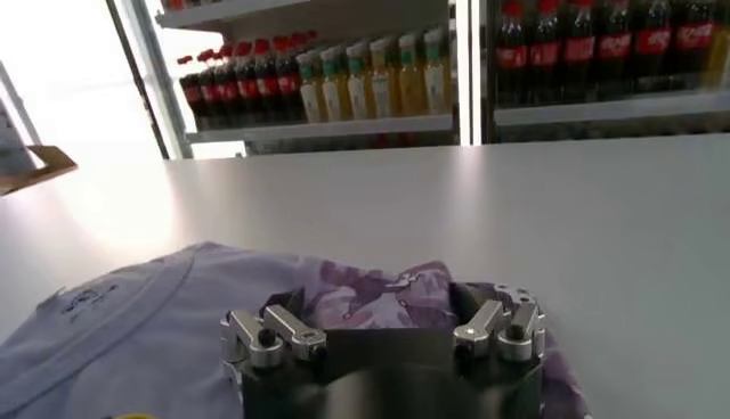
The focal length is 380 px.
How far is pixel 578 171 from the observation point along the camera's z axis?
1.231 ft

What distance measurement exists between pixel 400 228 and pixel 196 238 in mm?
200

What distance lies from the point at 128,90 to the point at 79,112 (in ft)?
1.576

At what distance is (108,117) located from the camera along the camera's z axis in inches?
86.26

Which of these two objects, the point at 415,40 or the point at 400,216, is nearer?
the point at 400,216

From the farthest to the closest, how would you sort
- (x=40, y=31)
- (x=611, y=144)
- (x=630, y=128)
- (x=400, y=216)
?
(x=40, y=31) → (x=630, y=128) → (x=611, y=144) → (x=400, y=216)

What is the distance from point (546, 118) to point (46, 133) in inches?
117.75

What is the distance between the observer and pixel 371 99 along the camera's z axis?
1049 millimetres

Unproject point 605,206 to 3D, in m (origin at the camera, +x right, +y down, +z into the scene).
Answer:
(0.194, -0.006, 0.309)

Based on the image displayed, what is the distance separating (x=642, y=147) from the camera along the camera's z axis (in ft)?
1.318

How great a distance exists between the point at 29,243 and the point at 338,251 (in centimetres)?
37.3

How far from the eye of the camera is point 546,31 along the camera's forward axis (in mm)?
858

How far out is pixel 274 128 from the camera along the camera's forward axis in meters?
1.141

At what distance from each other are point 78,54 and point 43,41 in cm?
24.7

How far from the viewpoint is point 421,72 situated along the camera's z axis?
983 mm

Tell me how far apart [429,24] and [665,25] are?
2.062ft

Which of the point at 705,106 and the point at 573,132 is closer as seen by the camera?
the point at 705,106

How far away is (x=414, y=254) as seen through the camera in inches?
11.32

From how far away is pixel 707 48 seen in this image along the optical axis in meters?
0.787

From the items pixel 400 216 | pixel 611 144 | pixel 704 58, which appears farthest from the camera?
pixel 704 58

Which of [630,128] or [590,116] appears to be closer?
[590,116]

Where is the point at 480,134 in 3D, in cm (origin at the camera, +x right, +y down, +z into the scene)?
(26.5, -18.8, 89.7)

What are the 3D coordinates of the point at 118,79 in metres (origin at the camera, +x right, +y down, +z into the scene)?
(-1.370, -0.736, 2.047)
